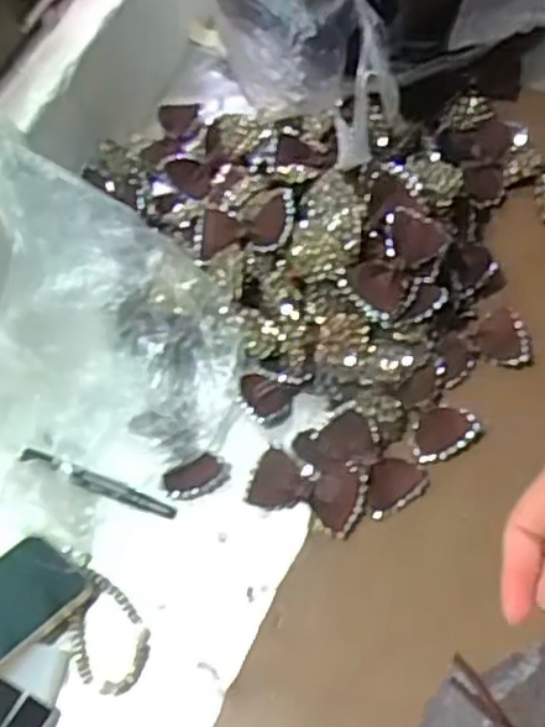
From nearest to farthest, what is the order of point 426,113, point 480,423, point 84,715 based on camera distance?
point 84,715 → point 480,423 → point 426,113

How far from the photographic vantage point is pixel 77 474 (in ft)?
2.27

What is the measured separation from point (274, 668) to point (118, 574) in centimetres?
14.3

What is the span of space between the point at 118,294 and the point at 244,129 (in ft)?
0.80

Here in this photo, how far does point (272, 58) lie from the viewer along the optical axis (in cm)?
72.4

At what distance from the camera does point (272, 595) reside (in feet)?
2.10

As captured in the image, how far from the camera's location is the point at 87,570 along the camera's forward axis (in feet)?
2.17

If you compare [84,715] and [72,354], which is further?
[72,354]

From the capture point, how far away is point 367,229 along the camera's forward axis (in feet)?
2.34

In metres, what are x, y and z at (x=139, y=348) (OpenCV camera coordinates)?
(-0.110, -0.012, 0.720)

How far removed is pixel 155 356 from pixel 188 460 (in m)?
0.09

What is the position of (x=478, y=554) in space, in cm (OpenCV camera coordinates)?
(15.5, 14.4, 62.4)

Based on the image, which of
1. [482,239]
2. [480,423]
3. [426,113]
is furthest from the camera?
[426,113]

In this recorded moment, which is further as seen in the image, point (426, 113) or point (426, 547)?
point (426, 113)

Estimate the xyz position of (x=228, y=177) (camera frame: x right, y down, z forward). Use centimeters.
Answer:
(-4.1, -17.6, 83.5)

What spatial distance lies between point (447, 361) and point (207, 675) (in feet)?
1.04

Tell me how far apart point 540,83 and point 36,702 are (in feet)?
2.48

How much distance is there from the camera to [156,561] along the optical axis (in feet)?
2.18

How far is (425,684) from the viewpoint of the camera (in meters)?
0.59

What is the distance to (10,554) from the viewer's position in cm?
65.1

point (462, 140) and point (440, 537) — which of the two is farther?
point (462, 140)

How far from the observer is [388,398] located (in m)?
0.67

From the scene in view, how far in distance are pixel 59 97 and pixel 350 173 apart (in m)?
0.28
